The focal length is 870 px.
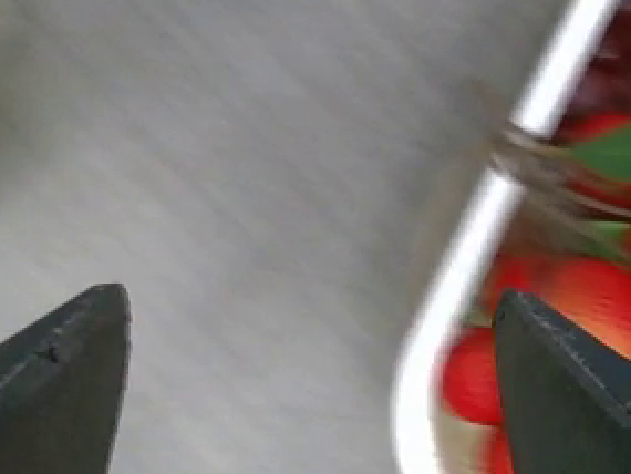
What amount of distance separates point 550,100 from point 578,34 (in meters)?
0.03

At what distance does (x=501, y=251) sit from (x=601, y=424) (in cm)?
23.6

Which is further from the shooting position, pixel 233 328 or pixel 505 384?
pixel 233 328

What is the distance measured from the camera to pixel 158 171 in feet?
1.27

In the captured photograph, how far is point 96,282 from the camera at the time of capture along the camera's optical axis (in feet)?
1.27

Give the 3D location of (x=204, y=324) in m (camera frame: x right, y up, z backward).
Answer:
(-0.050, -0.039, -0.393)

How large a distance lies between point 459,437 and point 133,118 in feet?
0.64

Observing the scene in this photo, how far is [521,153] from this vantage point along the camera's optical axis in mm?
301

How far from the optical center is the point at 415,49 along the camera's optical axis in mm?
390

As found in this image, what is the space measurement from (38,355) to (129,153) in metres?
0.29

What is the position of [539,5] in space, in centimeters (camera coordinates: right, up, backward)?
(10.2, 10.6, -39.2)

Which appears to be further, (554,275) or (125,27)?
(125,27)

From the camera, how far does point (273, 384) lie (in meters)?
0.40

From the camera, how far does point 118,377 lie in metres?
0.14

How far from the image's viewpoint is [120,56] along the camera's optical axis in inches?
15.02

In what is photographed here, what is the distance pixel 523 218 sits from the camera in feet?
1.05

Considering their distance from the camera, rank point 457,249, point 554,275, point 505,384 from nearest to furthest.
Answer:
point 505,384
point 554,275
point 457,249

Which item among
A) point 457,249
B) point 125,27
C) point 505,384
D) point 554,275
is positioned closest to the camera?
point 505,384

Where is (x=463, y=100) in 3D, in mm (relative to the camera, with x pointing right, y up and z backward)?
(68, 62, -393)

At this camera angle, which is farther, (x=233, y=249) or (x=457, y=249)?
(x=233, y=249)

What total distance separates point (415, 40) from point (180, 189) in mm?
125

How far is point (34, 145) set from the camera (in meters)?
0.38

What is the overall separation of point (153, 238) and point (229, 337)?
0.06 metres
